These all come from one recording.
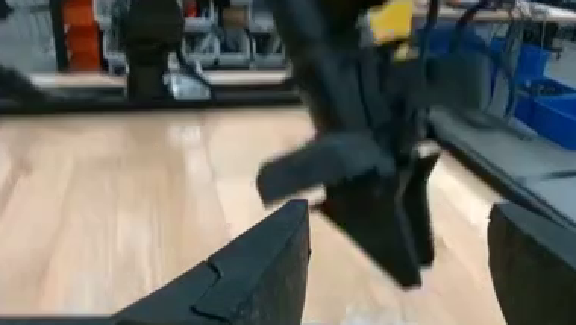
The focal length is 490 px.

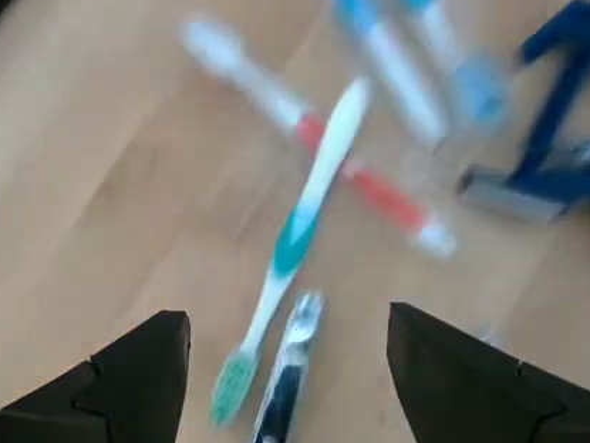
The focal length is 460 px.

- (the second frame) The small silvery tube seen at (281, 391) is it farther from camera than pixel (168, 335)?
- yes
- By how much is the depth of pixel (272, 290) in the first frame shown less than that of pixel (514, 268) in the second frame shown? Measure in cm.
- 13 cm
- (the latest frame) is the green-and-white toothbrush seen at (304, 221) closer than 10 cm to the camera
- no
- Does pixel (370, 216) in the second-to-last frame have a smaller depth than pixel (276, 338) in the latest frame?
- no
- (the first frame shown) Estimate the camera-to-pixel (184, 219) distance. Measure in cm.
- about 47 cm
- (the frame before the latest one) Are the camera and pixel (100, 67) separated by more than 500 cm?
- no
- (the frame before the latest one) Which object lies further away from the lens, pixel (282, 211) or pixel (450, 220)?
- pixel (450, 220)
